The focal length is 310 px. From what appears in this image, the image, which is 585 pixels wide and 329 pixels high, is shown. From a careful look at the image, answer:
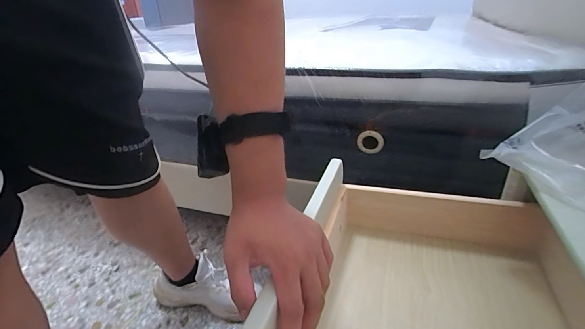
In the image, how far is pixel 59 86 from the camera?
0.36 metres

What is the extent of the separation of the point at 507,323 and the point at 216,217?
882mm

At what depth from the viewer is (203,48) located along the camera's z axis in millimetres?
325

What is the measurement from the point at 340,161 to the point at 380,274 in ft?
0.58

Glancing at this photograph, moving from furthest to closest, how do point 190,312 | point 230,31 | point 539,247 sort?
point 190,312
point 539,247
point 230,31

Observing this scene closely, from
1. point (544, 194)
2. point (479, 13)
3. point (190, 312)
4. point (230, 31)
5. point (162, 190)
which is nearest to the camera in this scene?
point (230, 31)

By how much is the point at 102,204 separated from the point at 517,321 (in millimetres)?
634

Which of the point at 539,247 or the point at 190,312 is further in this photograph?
the point at 190,312

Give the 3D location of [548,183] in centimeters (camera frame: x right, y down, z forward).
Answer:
(28.1, 2.1, 34.0)

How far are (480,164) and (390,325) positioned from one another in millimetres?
377

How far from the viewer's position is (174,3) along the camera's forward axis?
767 millimetres

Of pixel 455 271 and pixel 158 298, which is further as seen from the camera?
pixel 158 298

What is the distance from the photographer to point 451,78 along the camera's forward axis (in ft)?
2.03

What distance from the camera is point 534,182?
1.162 ft

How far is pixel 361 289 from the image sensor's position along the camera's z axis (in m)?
0.41

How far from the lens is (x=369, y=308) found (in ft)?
1.26

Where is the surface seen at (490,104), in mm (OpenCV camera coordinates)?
(389, -119, 609)

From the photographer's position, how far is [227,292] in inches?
29.29

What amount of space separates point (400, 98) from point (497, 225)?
32.8 centimetres

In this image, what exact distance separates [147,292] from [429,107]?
84.4 centimetres

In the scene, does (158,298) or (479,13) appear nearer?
(158,298)

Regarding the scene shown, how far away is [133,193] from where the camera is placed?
0.53m

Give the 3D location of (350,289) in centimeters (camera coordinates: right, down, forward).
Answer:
(7.7, 16.5, 40.8)
